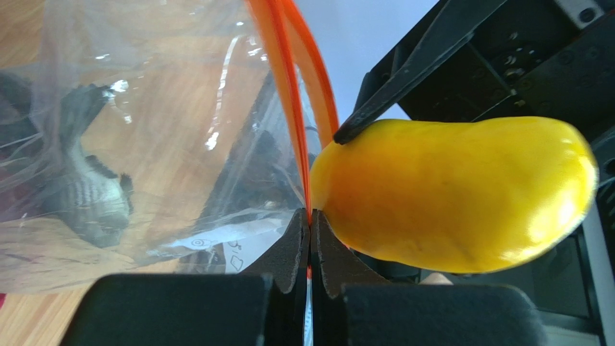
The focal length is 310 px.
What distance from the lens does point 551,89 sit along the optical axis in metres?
0.153

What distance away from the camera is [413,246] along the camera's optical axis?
126 millimetres

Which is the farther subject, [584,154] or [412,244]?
[412,244]

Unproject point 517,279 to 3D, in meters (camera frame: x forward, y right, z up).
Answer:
(3.775, 2.511, -1.270)

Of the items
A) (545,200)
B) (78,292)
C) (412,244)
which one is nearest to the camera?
(545,200)

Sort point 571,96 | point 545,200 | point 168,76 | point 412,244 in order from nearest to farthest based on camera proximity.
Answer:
point 545,200 → point 412,244 → point 571,96 → point 168,76

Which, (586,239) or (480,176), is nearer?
(480,176)

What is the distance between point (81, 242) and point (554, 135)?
1.165 ft

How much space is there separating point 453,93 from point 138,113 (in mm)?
302

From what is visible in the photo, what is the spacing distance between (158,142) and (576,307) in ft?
13.882

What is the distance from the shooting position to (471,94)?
170mm

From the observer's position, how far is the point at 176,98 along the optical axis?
1.135 ft

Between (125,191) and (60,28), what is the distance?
0.154m

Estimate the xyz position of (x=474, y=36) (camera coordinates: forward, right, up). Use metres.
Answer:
(0.162, 0.085, 0.073)

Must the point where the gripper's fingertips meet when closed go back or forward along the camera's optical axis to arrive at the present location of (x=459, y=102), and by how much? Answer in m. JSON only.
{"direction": "forward", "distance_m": 0.026}

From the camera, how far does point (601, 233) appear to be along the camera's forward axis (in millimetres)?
3179

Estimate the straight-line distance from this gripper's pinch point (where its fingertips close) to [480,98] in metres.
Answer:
0.112

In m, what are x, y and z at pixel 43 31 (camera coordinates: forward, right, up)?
(0.262, -0.227, 0.122)

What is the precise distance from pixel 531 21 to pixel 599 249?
4160 millimetres

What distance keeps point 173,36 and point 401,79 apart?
1.021 feet

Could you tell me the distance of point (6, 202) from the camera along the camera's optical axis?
24.6 centimetres

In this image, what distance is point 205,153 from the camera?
35.2 cm

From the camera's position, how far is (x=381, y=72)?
17.9cm

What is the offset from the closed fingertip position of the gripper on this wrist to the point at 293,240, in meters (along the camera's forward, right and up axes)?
(-0.046, -0.005, -0.002)

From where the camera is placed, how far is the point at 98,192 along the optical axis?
0.944 feet

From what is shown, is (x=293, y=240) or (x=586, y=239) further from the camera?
(x=586, y=239)

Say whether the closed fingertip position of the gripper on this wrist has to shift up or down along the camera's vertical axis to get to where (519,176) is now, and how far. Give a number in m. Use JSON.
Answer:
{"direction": "up", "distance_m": 0.019}
